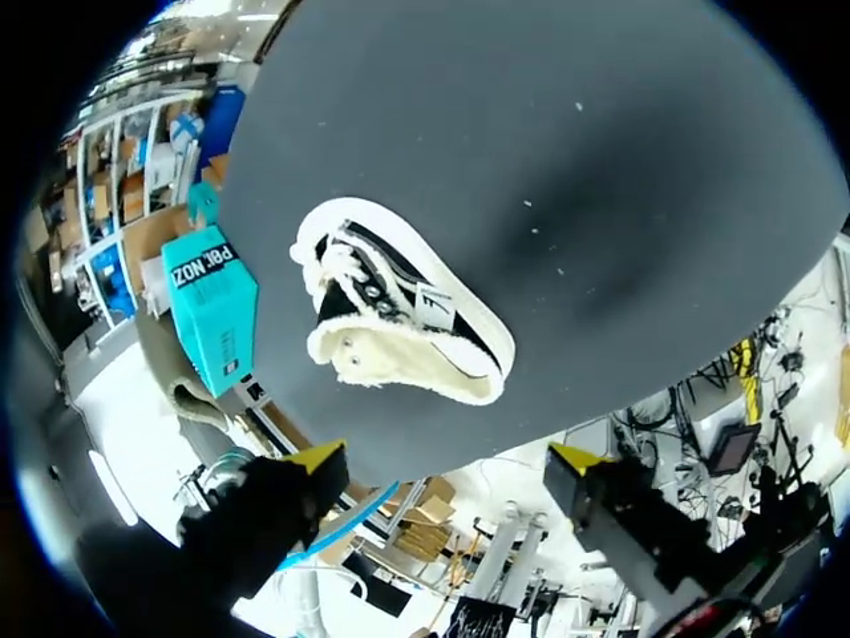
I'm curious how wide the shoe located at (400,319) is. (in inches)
~5.4 in
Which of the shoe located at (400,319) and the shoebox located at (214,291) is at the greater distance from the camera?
the shoebox
